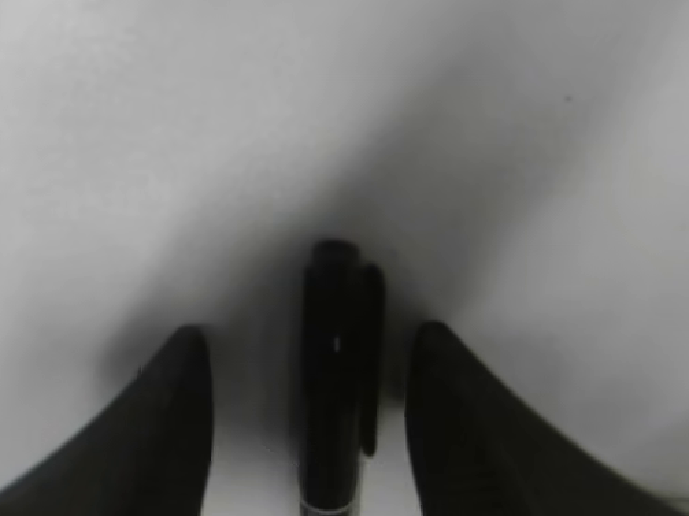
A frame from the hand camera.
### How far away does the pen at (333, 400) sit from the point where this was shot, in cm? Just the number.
11.5

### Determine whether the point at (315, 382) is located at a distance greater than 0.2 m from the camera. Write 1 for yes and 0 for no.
0

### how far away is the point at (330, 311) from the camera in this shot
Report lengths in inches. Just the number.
4.3

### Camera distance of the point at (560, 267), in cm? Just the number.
11.3

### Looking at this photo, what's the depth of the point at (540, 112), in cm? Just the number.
10.0

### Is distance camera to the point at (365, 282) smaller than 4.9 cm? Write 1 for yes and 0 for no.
0

